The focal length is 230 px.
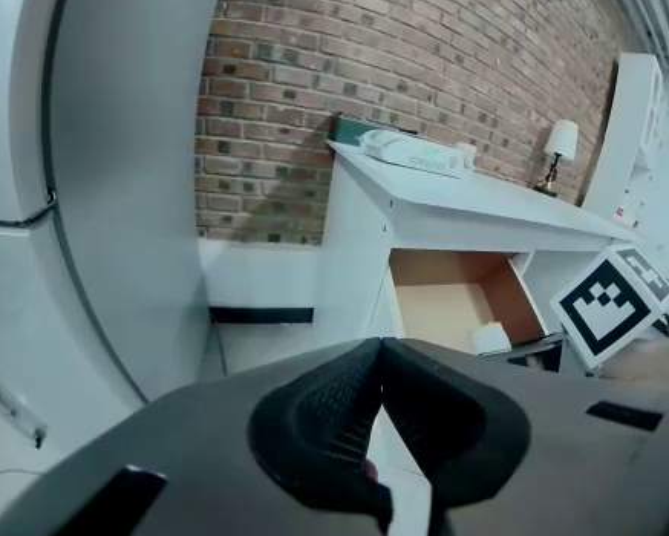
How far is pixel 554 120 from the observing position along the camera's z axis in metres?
0.74

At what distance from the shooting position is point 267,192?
2.559 feet

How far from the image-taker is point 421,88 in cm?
63.1

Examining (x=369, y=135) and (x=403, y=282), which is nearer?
(x=369, y=135)

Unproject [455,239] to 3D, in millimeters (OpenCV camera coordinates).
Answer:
(166, -36, 288)

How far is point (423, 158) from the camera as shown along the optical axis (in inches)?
12.63

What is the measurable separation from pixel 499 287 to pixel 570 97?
4.642 feet

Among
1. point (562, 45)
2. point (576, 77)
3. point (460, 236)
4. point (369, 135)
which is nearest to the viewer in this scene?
point (460, 236)

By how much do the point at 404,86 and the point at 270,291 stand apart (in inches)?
37.06

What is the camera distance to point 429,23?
489 mm

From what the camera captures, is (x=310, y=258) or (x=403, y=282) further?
(x=310, y=258)

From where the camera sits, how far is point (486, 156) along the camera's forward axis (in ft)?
2.70

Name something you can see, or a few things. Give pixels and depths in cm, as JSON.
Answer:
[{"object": "open drawer", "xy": [443, 294], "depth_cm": 46.0}]

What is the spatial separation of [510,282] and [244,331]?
0.98 metres

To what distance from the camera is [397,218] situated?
0.869 ft

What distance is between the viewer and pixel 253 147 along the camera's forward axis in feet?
2.25

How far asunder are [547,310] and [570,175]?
1.09m

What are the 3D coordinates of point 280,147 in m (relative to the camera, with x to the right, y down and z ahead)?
(-0.188, -0.386, 0.700)
